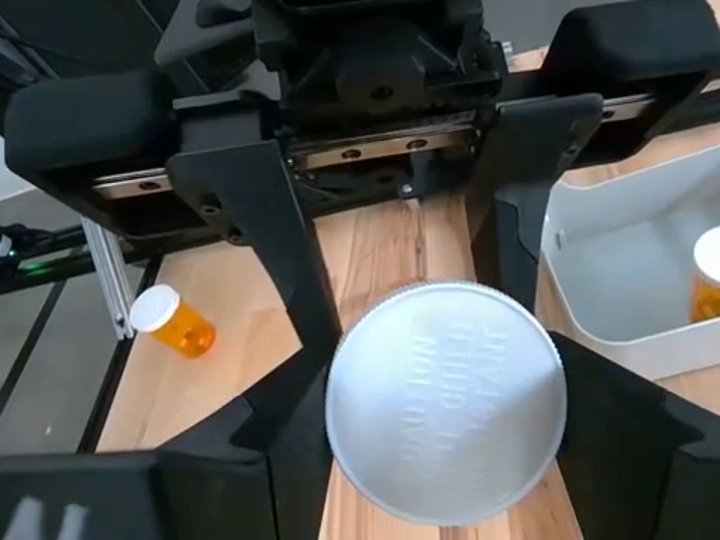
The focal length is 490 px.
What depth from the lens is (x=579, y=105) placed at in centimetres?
12.3

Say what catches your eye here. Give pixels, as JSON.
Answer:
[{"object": "white rectangular plastic bin", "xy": [689, 270]}]

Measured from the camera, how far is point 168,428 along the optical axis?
43.1cm

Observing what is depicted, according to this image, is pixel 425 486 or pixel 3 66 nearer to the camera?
pixel 425 486

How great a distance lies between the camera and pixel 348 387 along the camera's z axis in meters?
0.088

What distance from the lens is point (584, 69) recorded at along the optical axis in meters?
0.121

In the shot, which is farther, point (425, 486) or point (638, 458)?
point (425, 486)

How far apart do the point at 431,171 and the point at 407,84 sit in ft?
1.088

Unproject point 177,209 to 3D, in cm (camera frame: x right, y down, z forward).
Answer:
(-5.7, -1.9, 15.9)

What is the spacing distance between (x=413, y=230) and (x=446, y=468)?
372 mm

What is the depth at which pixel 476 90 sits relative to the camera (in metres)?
0.133

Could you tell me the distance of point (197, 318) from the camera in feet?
1.490

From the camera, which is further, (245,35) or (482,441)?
(245,35)

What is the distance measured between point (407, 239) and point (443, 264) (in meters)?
0.049

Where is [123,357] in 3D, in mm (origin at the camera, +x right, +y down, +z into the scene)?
(-235, 88, 505)

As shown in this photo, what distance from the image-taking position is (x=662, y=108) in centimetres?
12.8

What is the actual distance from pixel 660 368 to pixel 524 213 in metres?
0.192

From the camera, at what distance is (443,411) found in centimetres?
8.6
